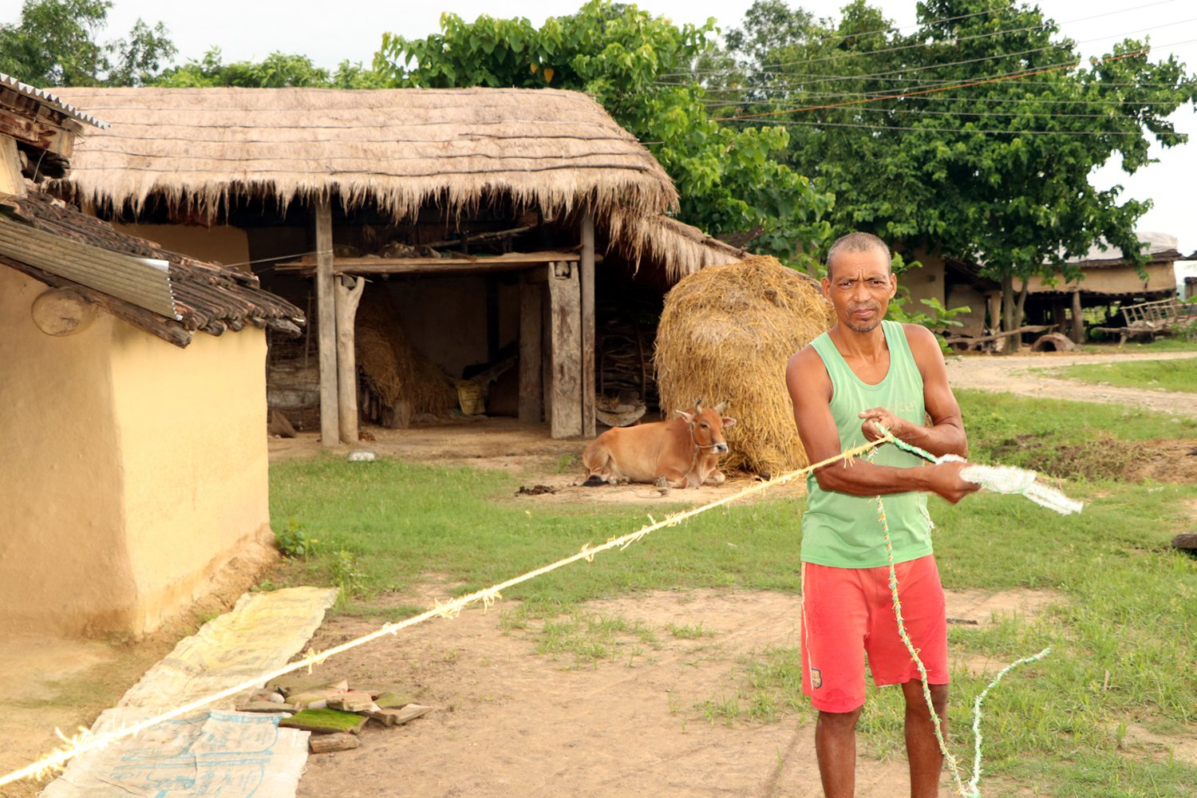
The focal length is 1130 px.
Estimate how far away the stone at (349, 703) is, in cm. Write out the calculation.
Endpoints: (326, 700), (374, 703)
Actual size ≈ 20.3 cm
Size in the image = sqrt((374 - 326)^2 + (703 - 700)^2) = 48 px
Distance = focal length * actual size / size in the image = 1130 * 20.3 / 48 = 477.9 cm
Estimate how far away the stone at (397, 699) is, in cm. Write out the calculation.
Endpoints: (375, 700), (414, 699)
Actual size ≈ 16.7 cm
Size in the image = sqrt((414 - 375)^2 + (700 - 699)^2) = 39 px
Distance = focal length * actual size / size in the image = 1130 * 16.7 / 39 = 483.9 cm
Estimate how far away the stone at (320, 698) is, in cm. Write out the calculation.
Endpoints: (286, 700), (347, 690)
Actual size ≈ 26.4 cm
Size in the image = sqrt((347 - 286)^2 + (700 - 690)^2) = 62 px
Distance = focal length * actual size / size in the image = 1130 * 26.4 / 62 = 481.2 cm
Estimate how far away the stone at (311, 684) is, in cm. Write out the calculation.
Endpoints: (264, 687), (344, 677)
Actual size ≈ 36.9 cm
Size in the image = sqrt((344 - 264)^2 + (687 - 677)^2) = 81 px
Distance = focal length * actual size / size in the image = 1130 * 36.9 / 81 = 514.8 cm
